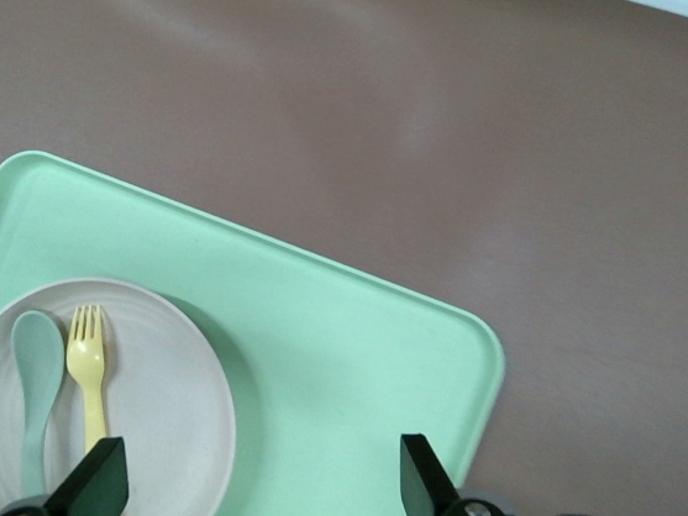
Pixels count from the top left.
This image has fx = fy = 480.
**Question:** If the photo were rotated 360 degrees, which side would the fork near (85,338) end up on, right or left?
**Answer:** left

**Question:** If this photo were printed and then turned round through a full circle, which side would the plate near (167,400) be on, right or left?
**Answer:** left

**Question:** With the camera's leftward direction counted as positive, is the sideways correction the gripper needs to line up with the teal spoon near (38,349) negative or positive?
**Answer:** positive

